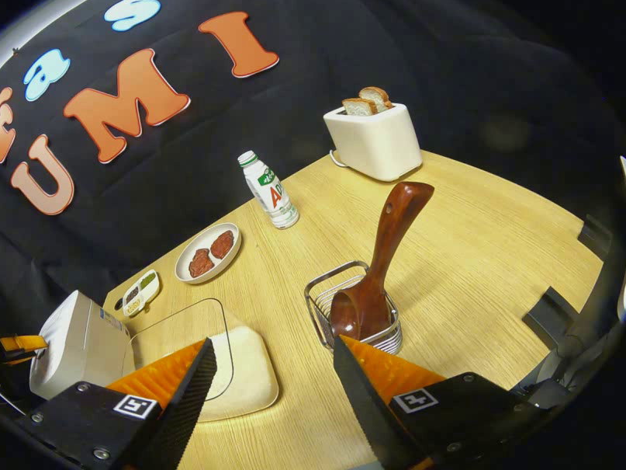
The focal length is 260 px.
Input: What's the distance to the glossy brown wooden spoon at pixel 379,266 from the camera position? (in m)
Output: 0.200 meters
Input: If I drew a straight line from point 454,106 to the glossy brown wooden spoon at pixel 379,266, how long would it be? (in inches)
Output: 32.4 inches
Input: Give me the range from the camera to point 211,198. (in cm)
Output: 73.4 centimeters
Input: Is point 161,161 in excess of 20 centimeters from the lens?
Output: yes
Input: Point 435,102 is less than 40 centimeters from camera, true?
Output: no
